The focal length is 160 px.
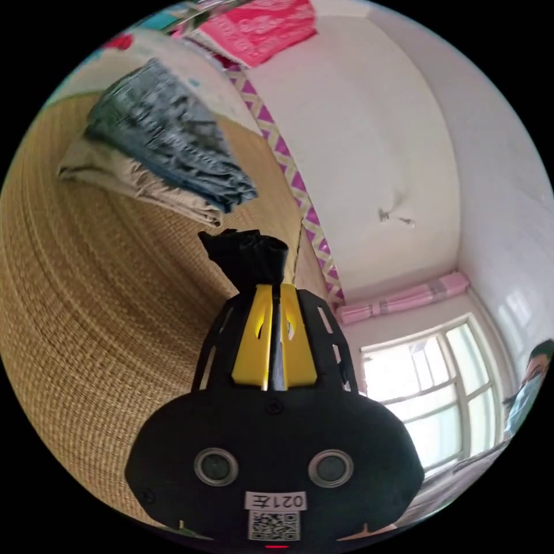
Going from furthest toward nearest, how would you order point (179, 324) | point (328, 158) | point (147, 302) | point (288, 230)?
1. point (328, 158)
2. point (288, 230)
3. point (179, 324)
4. point (147, 302)

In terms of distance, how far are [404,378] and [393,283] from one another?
1305mm

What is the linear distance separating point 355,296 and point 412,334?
994 mm

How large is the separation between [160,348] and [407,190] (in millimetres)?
2153

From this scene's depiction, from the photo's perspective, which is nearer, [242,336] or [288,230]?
[242,336]

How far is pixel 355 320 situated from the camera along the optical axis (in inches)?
83.48

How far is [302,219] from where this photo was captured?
161.9cm

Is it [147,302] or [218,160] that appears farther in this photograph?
[218,160]

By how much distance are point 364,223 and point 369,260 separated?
0.51 metres

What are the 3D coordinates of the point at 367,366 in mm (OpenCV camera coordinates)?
(1140, 1079, 1756)

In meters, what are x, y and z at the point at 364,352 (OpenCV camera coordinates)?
(1.109, 0.913, 1.829)

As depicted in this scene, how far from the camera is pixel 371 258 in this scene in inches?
72.57

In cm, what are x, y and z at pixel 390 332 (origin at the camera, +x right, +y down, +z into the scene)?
(147.3, 65.8, 178.2)

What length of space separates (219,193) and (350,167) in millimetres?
1570

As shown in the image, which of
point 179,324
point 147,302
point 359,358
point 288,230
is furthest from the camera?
point 359,358

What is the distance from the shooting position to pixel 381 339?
1805mm

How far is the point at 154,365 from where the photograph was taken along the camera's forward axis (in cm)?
17.1

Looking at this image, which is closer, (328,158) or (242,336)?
(242,336)

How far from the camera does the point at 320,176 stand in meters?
1.37

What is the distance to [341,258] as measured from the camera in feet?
6.31

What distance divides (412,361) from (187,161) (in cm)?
252.2

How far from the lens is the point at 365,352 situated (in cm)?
182.8

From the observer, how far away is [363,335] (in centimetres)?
195.7
